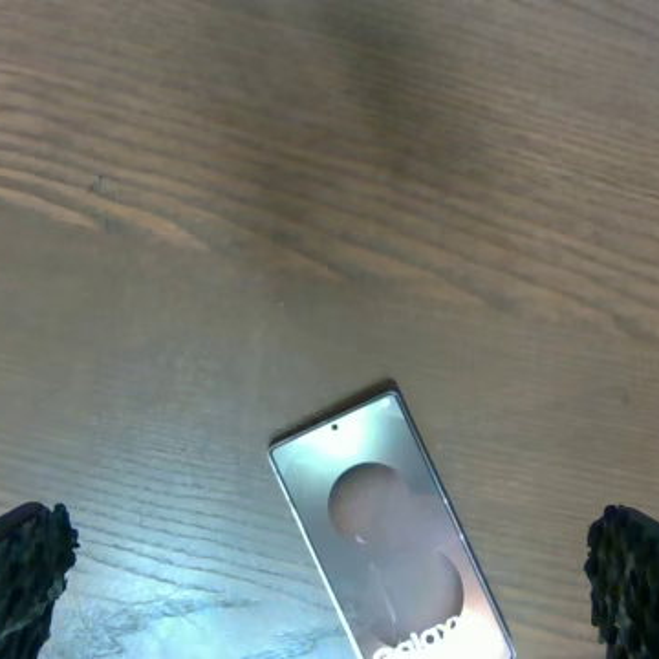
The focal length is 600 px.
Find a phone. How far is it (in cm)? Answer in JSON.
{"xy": [354, 467], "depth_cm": 32.9}
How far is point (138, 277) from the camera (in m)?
0.324
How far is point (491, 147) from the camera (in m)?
0.354
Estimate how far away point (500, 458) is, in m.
0.340
